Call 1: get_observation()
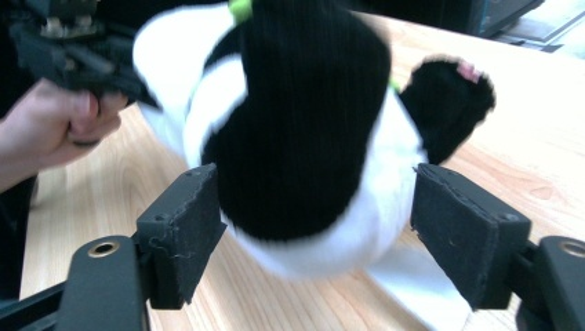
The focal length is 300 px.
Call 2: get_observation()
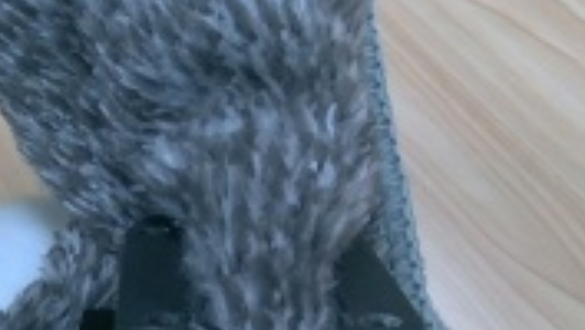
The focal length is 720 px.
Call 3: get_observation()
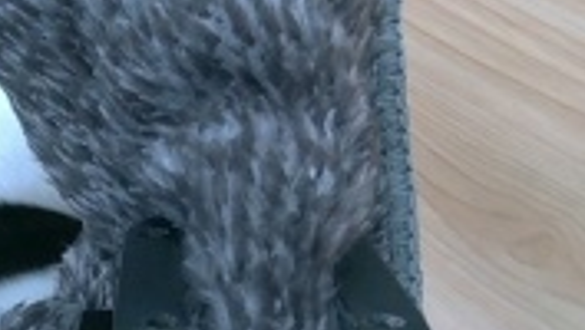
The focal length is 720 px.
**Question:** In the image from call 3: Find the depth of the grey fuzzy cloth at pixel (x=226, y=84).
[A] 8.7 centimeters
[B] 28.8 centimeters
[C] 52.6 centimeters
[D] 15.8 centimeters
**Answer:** A

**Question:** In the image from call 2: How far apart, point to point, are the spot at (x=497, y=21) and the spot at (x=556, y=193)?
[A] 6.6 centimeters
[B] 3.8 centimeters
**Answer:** A

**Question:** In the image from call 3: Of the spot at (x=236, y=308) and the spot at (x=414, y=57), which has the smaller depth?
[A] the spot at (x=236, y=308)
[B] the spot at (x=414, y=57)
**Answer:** A

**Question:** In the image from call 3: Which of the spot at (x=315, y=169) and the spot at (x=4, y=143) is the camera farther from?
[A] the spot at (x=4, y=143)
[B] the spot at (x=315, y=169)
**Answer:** A

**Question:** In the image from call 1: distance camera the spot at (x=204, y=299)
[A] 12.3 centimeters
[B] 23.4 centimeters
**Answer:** B

